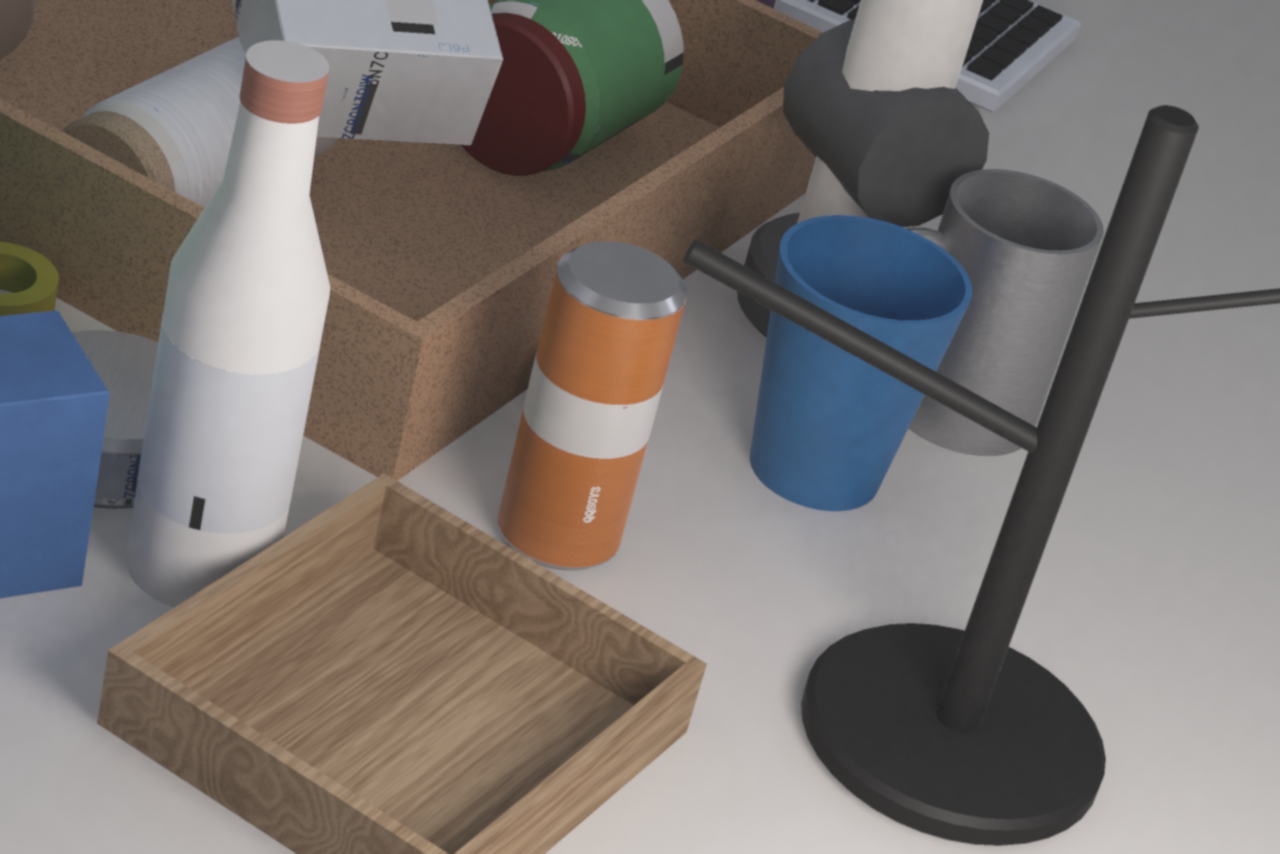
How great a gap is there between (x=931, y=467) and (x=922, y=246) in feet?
0.366

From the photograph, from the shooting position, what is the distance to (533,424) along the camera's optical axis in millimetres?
1231

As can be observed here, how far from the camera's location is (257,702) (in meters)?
1.148

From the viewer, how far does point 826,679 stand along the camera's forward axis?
3.996ft

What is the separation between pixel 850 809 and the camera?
46.34 inches

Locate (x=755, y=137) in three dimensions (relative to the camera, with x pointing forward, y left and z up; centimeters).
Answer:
(147.1, -5.6, 14.0)

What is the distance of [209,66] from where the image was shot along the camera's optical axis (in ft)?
4.595

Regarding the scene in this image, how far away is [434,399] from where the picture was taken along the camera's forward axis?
50.51 inches

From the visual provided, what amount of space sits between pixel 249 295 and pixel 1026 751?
35.9cm

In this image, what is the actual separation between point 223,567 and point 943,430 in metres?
0.377

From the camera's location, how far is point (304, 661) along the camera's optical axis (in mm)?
1174

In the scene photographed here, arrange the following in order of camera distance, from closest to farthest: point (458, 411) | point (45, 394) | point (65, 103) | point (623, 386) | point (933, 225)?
1. point (45, 394)
2. point (623, 386)
3. point (458, 411)
4. point (65, 103)
5. point (933, 225)

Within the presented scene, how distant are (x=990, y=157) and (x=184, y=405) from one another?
0.642m

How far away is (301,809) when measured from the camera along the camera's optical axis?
1.079m

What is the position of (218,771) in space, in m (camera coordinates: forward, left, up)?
(1.096, 0.152, -0.124)

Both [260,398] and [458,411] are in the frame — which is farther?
[458,411]

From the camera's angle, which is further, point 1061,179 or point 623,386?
point 1061,179
